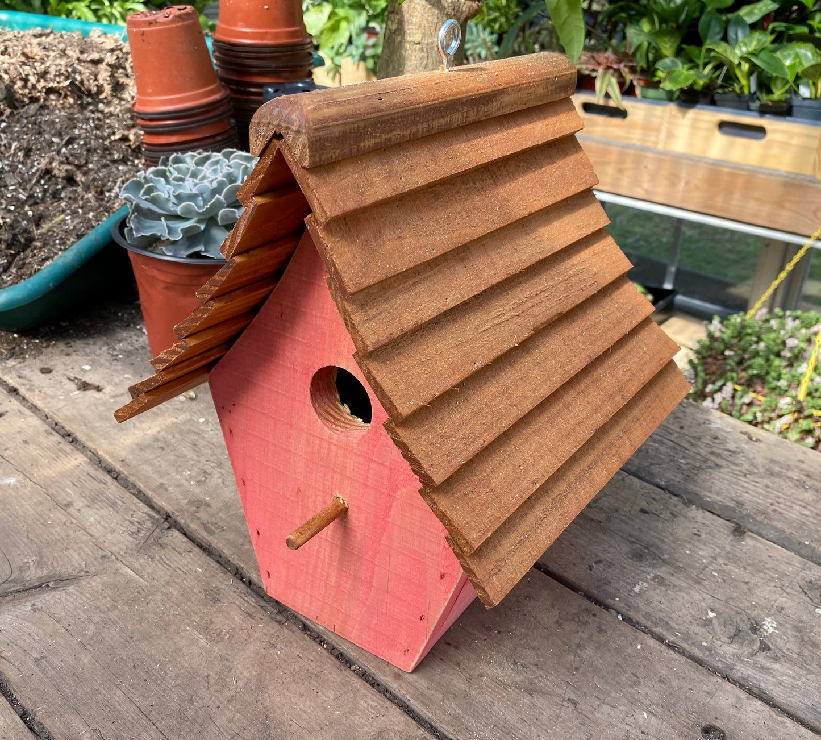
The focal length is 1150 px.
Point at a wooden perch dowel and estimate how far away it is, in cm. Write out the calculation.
Location: (316, 523)
Edges: (288, 545), (344, 501)
Size in pixels = sqrt((344 - 288)^2 + (545 - 501)^2) = 71 px
Actual size ≈ 2.9 cm
Distance from the camera = focal length * actual size / size in pixels = 1150 * 2.9 / 71 = 47.0 cm
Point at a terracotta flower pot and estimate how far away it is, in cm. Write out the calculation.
Location: (166, 287)
Edges: (123, 217), (175, 340)
Size in pixels = sqrt((175 - 123)^2 + (340 - 217)^2) = 134 px
Actual size ≈ 7.9 cm
Distance from the camera = focal length * actual size / size in pixels = 1150 * 7.9 / 134 = 67.8 cm
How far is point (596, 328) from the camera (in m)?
0.504
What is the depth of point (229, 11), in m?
0.823
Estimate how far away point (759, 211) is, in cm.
84.1
